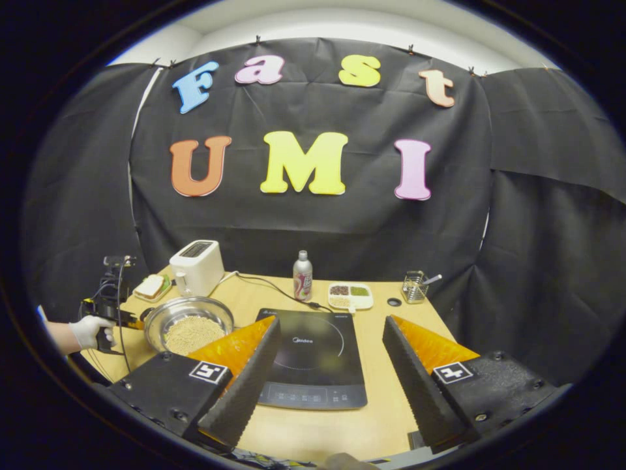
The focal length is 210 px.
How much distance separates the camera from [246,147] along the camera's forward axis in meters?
0.83

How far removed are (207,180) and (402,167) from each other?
88.0cm

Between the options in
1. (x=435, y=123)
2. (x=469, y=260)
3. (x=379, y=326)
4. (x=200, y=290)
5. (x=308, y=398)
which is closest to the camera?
(x=308, y=398)

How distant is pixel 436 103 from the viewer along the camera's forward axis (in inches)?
28.39

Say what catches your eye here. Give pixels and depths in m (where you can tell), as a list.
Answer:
- small bottle [301,275]: 0.688 m
- cable [270,284]
- black induction cooktop [315,352]: 0.426 m
- wire holder [413,288]
- pot [189,319]: 0.508 m

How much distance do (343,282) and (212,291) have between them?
0.53m

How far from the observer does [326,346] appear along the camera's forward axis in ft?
1.48

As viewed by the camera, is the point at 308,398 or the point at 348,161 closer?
the point at 308,398

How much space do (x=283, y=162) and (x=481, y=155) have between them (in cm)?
98.7

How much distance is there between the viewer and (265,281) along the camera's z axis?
2.788ft

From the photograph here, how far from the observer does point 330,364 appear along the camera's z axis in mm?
386

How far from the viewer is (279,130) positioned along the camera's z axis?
0.81 m

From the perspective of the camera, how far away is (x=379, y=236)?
2.996 feet

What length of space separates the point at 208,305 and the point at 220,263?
1.019 ft

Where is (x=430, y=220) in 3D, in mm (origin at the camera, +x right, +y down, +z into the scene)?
(537, -80, 870)

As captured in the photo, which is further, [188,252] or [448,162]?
[448,162]

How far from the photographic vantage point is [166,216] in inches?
35.41

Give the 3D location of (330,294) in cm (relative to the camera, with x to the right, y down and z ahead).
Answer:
(6.1, 24.7, 74.5)
